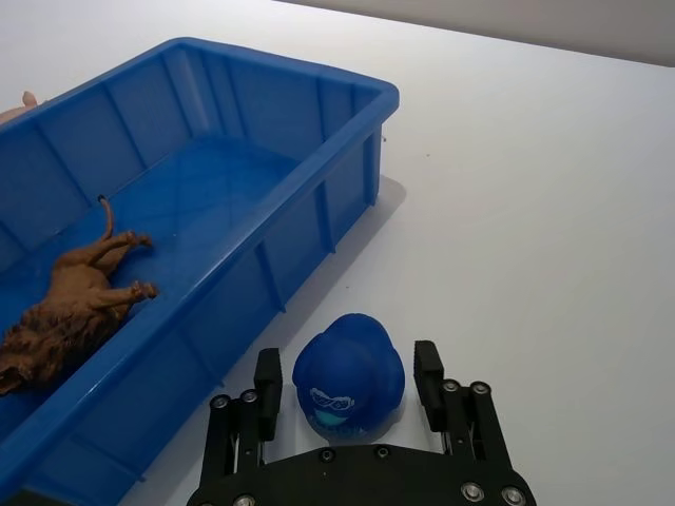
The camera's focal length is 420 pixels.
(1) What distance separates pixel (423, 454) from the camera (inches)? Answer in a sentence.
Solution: The distance from the camera to pixel (423, 454) is 4.3 in.
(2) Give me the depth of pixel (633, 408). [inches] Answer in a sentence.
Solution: From the lens, pixel (633, 408) is about 6.9 in away.
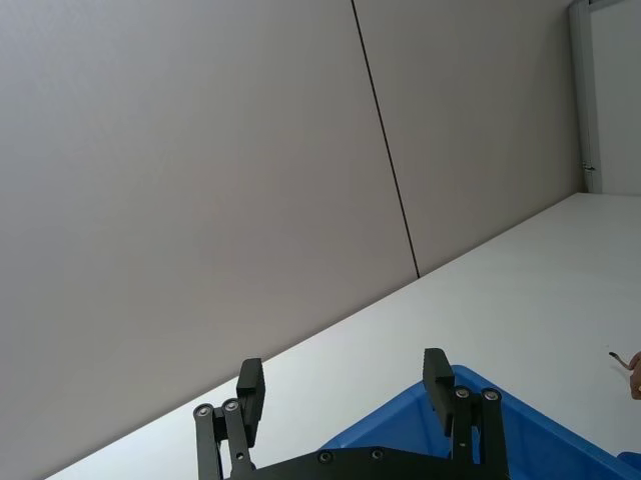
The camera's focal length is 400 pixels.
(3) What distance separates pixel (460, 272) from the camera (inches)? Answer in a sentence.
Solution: The distance from the camera to pixel (460, 272) is 25.2 in.
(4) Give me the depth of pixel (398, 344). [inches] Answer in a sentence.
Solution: From the lens, pixel (398, 344) is about 20.1 in away.
